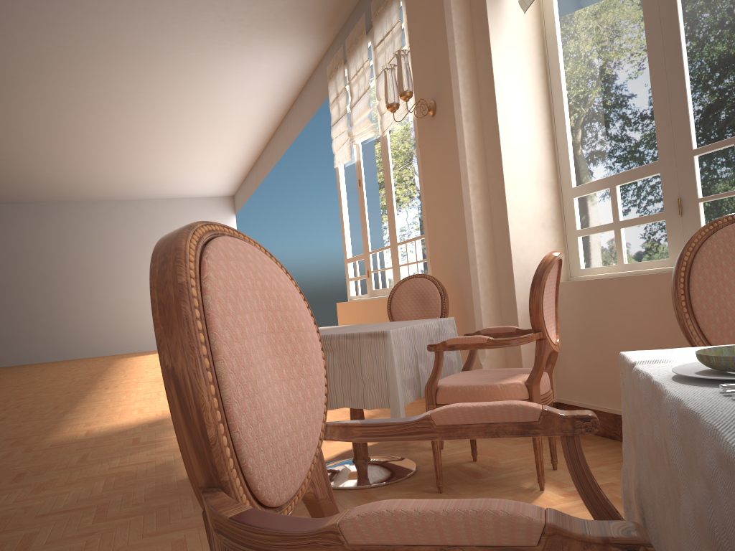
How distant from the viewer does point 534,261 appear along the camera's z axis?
3.56m

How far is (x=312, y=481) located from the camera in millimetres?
945

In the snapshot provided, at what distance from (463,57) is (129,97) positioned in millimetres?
6846

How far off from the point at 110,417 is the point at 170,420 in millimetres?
835

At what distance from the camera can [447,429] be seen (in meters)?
1.01

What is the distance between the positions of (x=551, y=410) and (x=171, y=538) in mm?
1850

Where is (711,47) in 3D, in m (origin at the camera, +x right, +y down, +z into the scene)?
(1.42, -0.97, 2.62)

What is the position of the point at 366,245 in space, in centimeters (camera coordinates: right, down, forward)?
(-1, -42, 693)

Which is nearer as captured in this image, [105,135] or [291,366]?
[291,366]

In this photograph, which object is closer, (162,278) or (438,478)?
(162,278)

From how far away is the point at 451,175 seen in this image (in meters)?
3.80

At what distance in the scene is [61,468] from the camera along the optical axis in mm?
3685

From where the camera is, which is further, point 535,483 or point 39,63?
point 39,63

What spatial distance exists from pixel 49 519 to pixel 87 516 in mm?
168

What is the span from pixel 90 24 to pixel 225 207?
10746 millimetres

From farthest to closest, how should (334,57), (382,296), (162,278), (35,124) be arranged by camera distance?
(35,124) > (334,57) > (382,296) > (162,278)

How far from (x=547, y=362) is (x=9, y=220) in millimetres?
16333

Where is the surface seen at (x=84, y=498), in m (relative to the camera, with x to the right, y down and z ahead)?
(-1.33, 1.01, 2.98)

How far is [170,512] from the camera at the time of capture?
8.68 feet

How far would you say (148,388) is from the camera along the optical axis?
24.7ft

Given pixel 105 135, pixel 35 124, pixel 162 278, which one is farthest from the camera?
pixel 105 135

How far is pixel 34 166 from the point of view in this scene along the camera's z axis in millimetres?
12433

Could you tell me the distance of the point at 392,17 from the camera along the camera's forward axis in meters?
5.64
